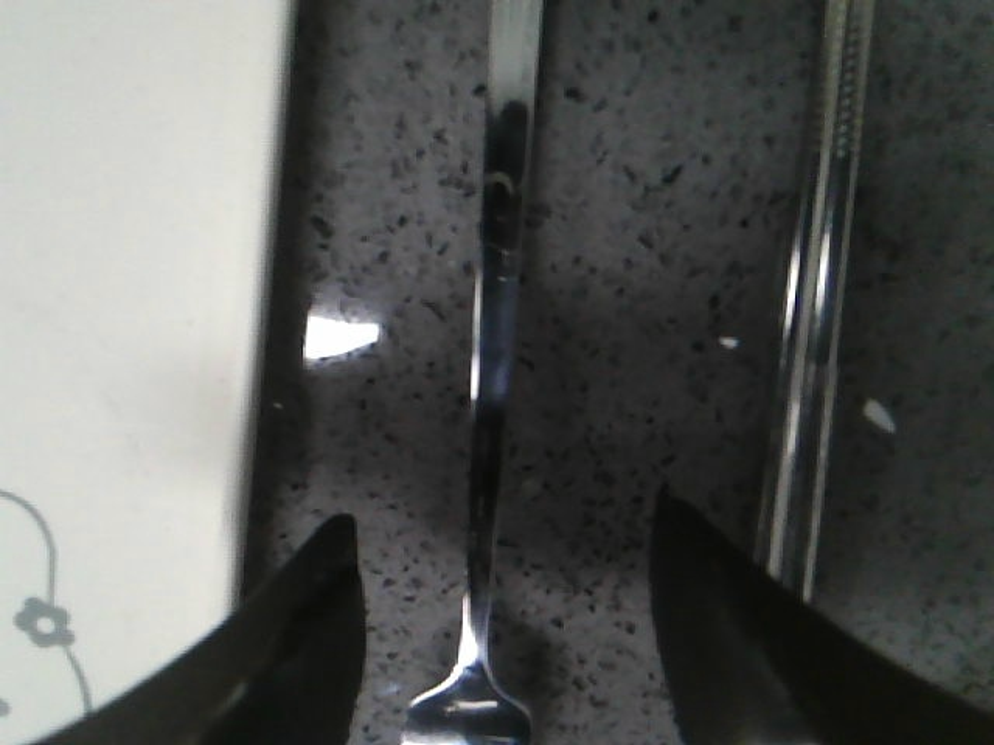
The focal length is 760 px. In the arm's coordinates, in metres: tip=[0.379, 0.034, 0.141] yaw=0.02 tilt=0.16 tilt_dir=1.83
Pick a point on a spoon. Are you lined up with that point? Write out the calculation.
Spoon: at (468, 710)
Where the gripper would land: (515, 492)
Gap right in the picture ≈ -0.010 m
Gap up in the picture ≈ -0.043 m
Picture right, in the arm's axes = (cos(yaw), sin(yaw)) = (cos(0.02), sin(0.02)) = (1.000, 0.020)
Picture up, in the arm's axes = (-sin(yaw), cos(yaw)) = (-0.020, 1.000)
Move = gap right * picture right + gap up * picture up = -0.010 * (1.000, 0.020) + (-0.043) * (-0.020, 1.000) = (-0.009, -0.043) m
Target = tip + move = (0.379, 0.034) + (-0.009, -0.043) = (0.370, -0.009) m
Length of the move = sqrt((-0.009)^2 + (-0.043)^2) = 0.044 m
Lined up (within 0.02 m)? 0.044 >= 0.02, so no
